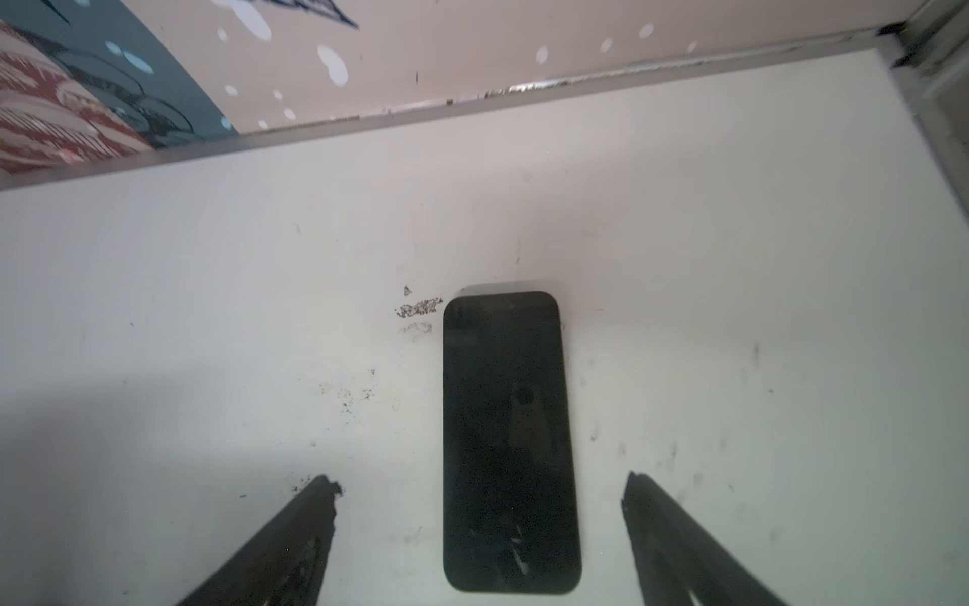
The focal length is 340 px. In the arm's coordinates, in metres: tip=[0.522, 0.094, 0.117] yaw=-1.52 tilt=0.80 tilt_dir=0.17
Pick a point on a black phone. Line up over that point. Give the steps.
Black phone: at (509, 476)
Going straight down, the gripper lands at: (500, 456)
Offset right in the image ≈ 0.005 m
Offset up in the image ≈ -0.009 m
Image right, in the arm's axes = (cos(yaw), sin(yaw)) = (cos(-1.52), sin(-1.52)) = (0.051, -0.999)
Image up, in the arm's axes = (-sin(yaw), cos(yaw)) = (0.999, 0.051)
Move = offset right * image right + offset up * image up = 0.005 * (0.051, -0.999) + (-0.009) * (0.999, 0.051) = (-0.009, -0.005) m
Goal = tip + move = (0.522, 0.094) + (-0.009, -0.005) = (0.513, 0.089) m
Distance to move = sqrt((-0.009)^2 + (-0.005)^2) = 0.010 m
Lined up before the move (within 0.02 m)? 0.010 < 0.02, so yes
